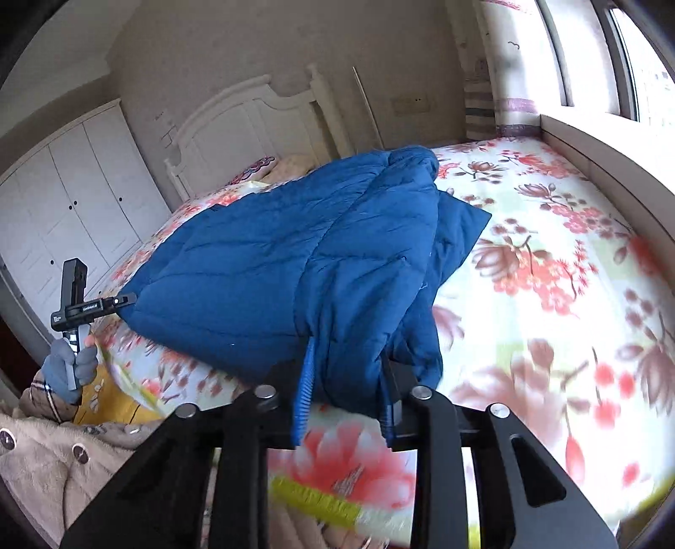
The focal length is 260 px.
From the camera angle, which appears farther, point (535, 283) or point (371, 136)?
point (371, 136)

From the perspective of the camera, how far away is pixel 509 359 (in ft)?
0.429

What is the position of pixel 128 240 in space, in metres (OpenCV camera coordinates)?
(-1.781, -0.331, 1.660)

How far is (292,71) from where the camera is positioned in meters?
1.005

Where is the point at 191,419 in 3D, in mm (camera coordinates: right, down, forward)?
(-45, 42, 61)

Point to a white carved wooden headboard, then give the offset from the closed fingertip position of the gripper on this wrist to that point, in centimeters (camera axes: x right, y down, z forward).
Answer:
(249,127), offset (-53.0, -93.6, 115.9)

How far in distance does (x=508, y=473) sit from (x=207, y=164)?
2.024 metres

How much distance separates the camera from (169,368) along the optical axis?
235 millimetres

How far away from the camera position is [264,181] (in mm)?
1156

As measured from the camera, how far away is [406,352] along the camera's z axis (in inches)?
5.15

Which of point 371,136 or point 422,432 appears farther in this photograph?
point 371,136

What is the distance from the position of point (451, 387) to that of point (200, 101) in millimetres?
1929

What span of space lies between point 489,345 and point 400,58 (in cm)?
125.1

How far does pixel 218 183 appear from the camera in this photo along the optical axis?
1659 mm

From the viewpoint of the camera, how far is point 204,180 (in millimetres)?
1695

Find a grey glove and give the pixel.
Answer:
[70,368]

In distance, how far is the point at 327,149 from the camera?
1.260 m

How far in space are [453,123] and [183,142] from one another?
1.800 meters

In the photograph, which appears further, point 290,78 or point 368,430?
point 290,78

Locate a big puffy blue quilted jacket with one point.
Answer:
[295,270]

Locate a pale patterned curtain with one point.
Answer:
(502,72)
